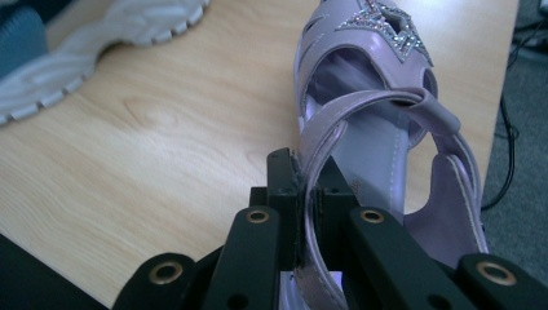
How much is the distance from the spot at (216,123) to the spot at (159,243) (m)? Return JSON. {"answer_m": 0.082}
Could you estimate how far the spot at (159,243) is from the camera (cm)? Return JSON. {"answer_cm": 15.4}
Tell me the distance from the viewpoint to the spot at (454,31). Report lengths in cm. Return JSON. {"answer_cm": 22.2}
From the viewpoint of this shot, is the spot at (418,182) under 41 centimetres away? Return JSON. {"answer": true}
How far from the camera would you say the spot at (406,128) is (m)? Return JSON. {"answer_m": 0.130}
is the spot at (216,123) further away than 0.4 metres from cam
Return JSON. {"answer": false}
